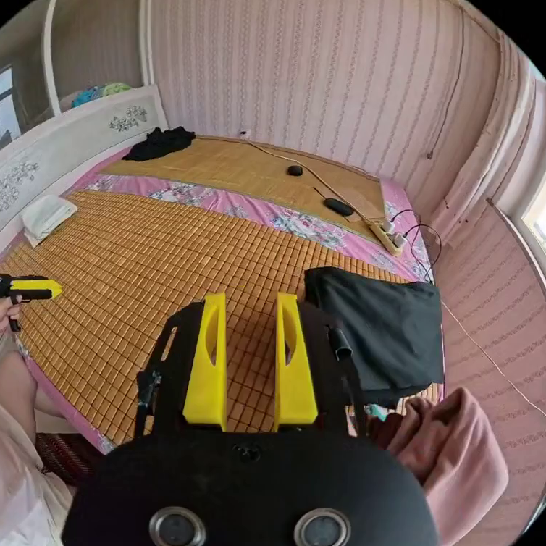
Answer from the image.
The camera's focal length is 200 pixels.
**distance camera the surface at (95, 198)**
752 millimeters

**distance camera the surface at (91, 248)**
551 millimeters

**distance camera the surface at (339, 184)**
1062 millimeters

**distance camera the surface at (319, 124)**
1206 millimeters

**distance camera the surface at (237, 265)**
589 millimeters

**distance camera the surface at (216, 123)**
1338 millimeters

